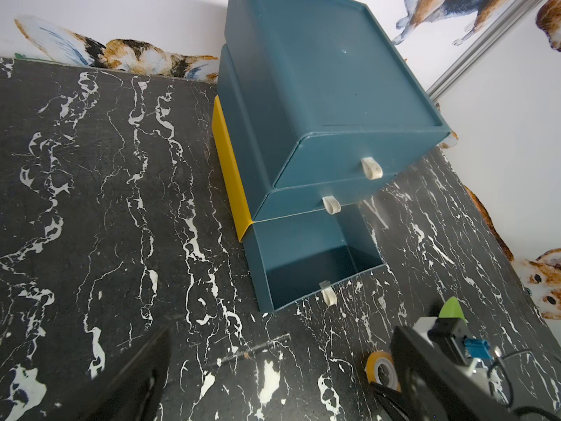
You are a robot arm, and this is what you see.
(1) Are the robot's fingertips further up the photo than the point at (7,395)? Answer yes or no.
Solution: yes
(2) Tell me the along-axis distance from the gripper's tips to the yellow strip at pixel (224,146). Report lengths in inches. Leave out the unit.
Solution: 11.1
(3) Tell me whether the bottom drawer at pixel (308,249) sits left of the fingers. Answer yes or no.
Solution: no
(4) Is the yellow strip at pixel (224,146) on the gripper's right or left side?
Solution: left
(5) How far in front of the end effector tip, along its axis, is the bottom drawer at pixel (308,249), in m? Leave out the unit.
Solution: 0.247
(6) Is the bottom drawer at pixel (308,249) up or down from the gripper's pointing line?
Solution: down
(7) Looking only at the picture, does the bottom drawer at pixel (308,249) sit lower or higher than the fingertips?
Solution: higher
